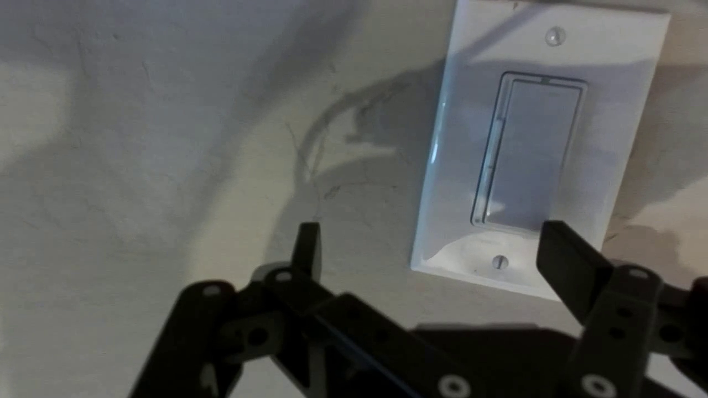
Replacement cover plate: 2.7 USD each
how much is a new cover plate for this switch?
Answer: A replacement cover plate costs 2.7 USD.
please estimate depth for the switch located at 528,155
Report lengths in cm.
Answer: ~17.0 cm
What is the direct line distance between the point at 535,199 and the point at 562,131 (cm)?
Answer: ~3.0 cm
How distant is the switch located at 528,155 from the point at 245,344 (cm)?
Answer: ~13.2 cm
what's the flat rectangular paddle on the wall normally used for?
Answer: Turning lights on and off
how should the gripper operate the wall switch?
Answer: Press the paddle gently with a fingertip and avoid hitting the surrounding plate.
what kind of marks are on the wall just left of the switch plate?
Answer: Thin dark scratches or cracks
